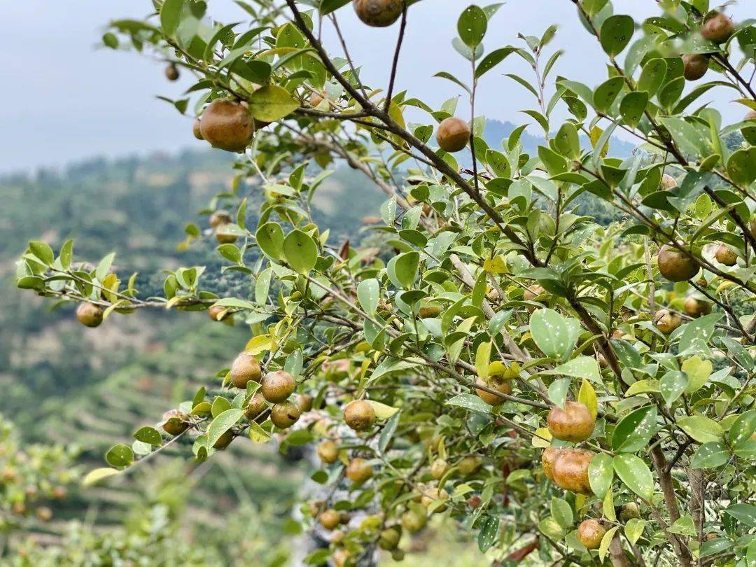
Measured in 3D, the distance from the round fruit near [227, 125] to the green leaf near [554, 333] is 10.7 in.
The spot at [288, 244] is at a depth of 30.4 in.
The distance from the camera to the round fruit near [227, 125] is 26.8 in.
The estimated depth of the spot at [570, 148] from the camera is 29.4 in.
